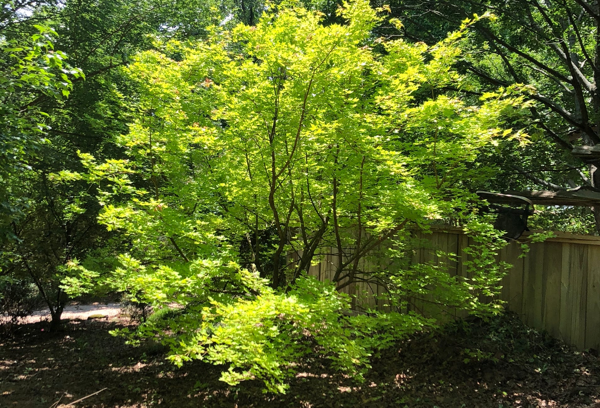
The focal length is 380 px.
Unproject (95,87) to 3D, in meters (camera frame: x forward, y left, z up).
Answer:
(7.48, 4.05, 2.30)

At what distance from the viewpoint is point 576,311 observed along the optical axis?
13.9ft

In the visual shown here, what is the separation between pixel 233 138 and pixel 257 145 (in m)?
0.31

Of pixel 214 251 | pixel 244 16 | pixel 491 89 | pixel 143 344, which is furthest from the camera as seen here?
pixel 244 16

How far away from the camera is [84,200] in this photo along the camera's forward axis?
267 inches

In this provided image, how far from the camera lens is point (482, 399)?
3.80 metres

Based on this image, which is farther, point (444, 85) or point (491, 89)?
point (491, 89)

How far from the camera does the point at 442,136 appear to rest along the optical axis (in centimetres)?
451

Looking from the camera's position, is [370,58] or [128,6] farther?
[128,6]

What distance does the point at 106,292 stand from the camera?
4.83 m

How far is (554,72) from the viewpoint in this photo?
6.92 metres

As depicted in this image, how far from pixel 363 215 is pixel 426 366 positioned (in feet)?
6.81

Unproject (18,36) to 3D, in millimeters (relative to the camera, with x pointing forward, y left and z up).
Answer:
(7086, 5263, 3123)

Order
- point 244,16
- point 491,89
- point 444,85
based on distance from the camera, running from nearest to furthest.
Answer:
point 444,85 → point 491,89 → point 244,16

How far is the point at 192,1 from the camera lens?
1089 cm

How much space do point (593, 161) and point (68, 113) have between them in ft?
30.3

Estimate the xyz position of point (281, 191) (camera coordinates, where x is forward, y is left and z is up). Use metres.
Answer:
(4.71, 0.23, 0.16)

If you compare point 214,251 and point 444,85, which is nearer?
point 214,251

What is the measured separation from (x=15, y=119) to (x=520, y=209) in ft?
18.8

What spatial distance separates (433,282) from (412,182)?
1.30 metres

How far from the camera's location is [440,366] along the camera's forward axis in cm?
459

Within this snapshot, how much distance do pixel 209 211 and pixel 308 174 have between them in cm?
175

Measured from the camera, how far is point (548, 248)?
4.50 metres
